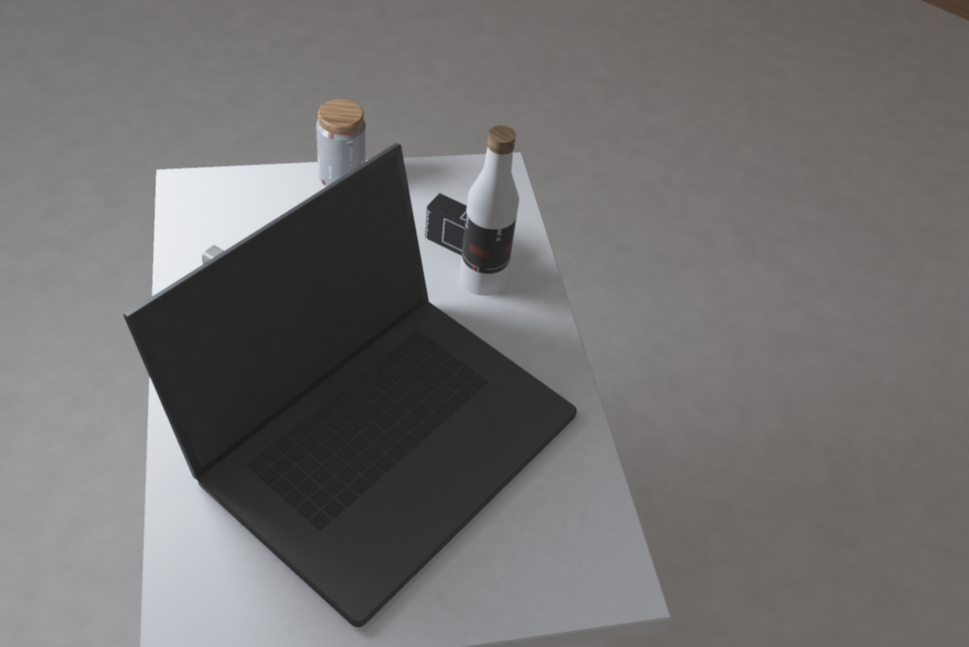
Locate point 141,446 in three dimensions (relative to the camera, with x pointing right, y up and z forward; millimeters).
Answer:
(-730, -262, 2123)

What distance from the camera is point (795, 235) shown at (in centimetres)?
276.0

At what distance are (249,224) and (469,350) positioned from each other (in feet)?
1.146

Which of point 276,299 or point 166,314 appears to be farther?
point 276,299

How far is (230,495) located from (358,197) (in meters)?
0.336

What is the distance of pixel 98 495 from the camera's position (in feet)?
6.684

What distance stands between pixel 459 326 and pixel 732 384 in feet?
4.434

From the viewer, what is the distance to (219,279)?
0.956 m

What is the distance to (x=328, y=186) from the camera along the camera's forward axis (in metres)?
1.031

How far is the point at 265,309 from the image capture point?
40.01 inches

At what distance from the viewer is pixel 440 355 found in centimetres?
116.4

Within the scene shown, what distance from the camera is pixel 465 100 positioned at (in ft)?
9.909

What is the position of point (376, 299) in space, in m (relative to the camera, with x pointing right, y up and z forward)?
(-0.124, 0.027, 1.144)

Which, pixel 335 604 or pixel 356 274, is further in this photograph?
pixel 356 274

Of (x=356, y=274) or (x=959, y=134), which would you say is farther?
(x=959, y=134)

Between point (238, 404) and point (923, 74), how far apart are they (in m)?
3.032

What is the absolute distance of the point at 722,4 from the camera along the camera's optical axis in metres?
3.525
